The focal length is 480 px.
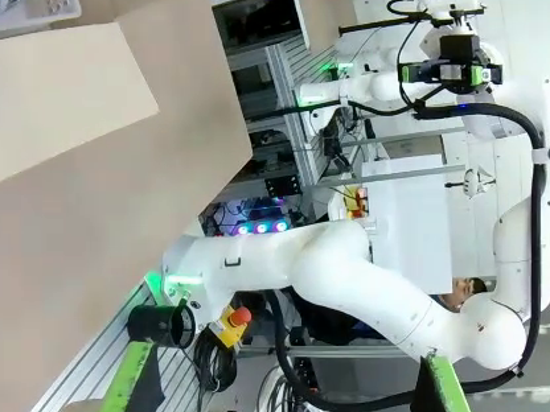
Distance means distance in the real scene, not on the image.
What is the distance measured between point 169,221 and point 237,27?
242.4cm

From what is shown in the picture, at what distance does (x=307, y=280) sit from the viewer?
79.5 centimetres

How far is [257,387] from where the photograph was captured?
1.177 metres

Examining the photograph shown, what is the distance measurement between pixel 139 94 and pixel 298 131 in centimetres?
135.2

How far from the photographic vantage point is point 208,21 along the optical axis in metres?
0.928

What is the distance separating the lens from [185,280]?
2.953ft

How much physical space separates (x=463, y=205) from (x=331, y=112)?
206.0cm

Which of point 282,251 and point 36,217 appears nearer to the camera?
point 36,217

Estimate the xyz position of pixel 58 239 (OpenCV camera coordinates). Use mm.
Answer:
(-259, 38, 535)

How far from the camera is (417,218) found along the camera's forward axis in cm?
188.4

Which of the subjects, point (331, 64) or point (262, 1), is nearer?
point (331, 64)

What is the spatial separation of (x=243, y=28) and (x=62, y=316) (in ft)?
8.712

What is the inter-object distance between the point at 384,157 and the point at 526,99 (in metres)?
1.608

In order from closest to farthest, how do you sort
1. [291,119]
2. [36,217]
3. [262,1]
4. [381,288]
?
[36,217] → [381,288] → [291,119] → [262,1]

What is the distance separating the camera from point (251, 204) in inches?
87.00

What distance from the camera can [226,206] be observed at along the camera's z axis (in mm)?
2179

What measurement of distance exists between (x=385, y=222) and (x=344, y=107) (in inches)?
20.34

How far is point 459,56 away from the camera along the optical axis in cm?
63.6

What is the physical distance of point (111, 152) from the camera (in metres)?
0.641

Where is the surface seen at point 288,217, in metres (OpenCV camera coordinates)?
(0.066, 0.053, 2.276)

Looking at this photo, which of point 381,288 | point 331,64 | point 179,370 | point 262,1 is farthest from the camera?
point 262,1

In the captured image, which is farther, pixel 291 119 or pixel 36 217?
pixel 291 119

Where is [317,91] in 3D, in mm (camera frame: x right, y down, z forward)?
(169, -448, 1839)
